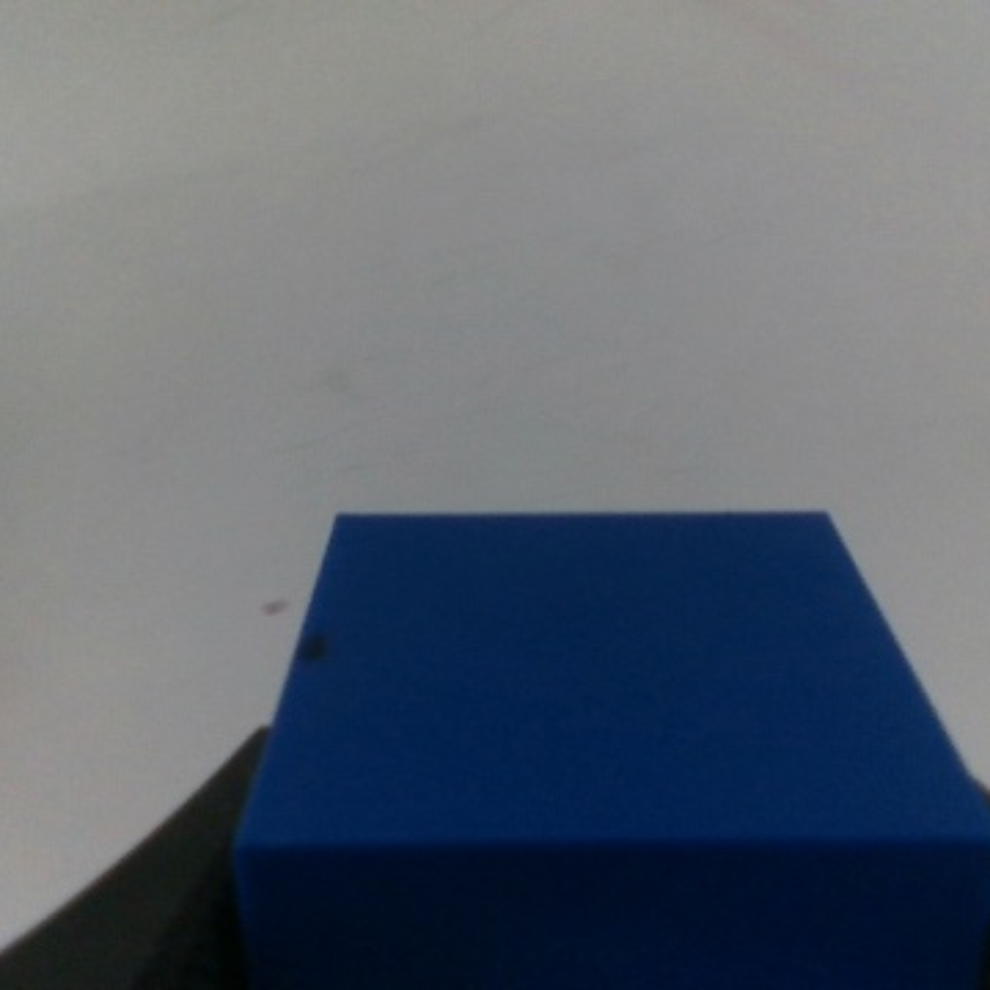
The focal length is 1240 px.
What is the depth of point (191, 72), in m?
0.288
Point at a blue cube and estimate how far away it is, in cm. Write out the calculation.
Position in the image: (603, 721)
Opposite edges: (265, 752), (955, 752)
Size in pixels = 955 - 265 = 690 px
Actual size ≈ 5.8 cm
Depth = focal length * actual size / size in pixels = 1240 * 5.8 / 690 = 10.4 cm
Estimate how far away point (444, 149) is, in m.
0.286
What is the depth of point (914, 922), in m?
0.095
